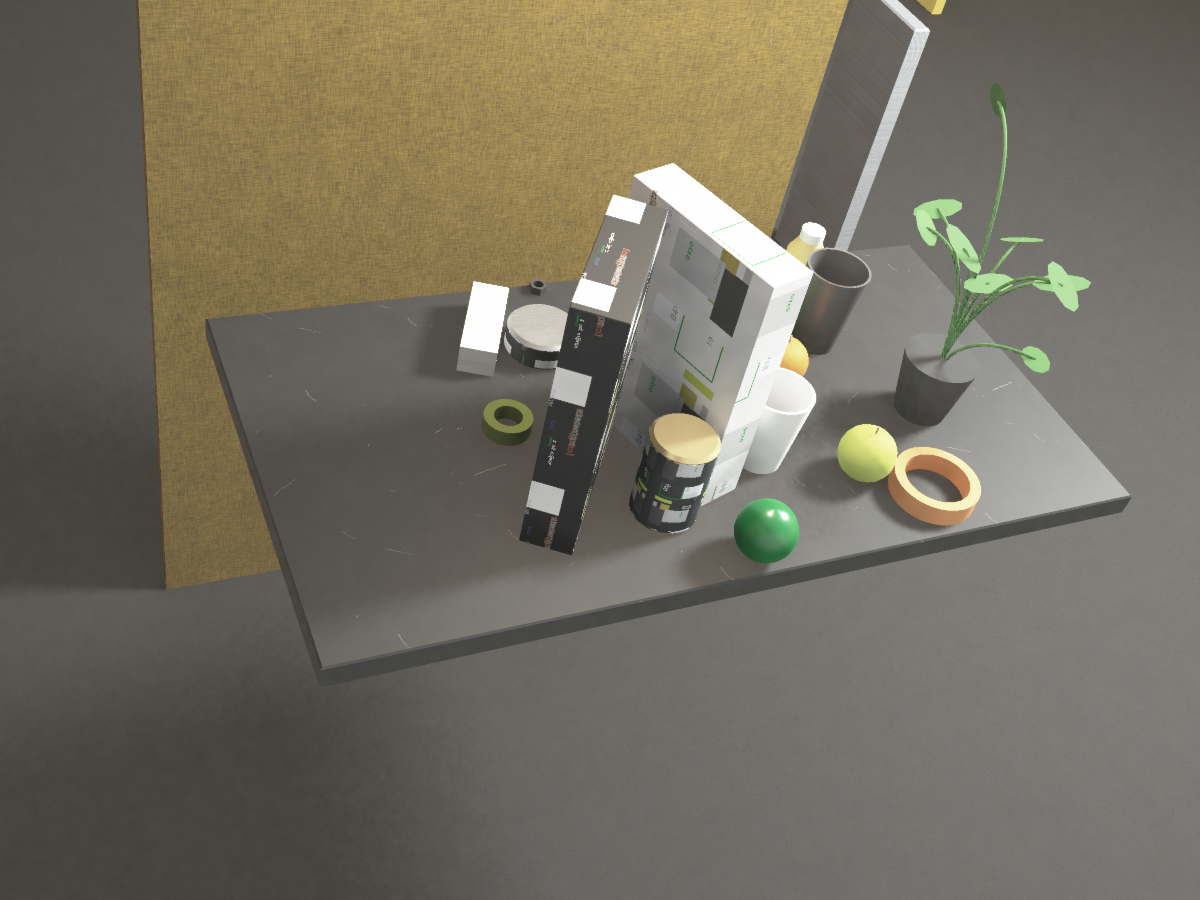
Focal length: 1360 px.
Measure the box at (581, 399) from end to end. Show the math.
Actual span ≈ 35.0 cm
Edges: (543, 546), (634, 201)
Span in pixels = √((634 − 543)² + (546 − 201)²) = 357 px
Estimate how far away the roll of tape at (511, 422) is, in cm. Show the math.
Actual span ≈ 5.3 cm
Edges: (483, 417), (531, 427)
Span in pixels = √((531 − 483)² + (427 − 417)²) = 49 px
Depth = focal length × actual span ÷ span in pixels = 1360 × 5.3 ÷ 49 = 147.1 cm
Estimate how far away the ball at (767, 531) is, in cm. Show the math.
Actual span ≈ 6.4 cm
Edges: (734, 531), (798, 531)
Span in pixels = 798 − 734 = 64 px
Depth = focal length × actual span ÷ span in pixels = 1360 × 6.4 ÷ 64 = 136.0 cm
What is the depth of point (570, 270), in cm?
213.5
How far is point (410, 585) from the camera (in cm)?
130.5
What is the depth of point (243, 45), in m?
1.66
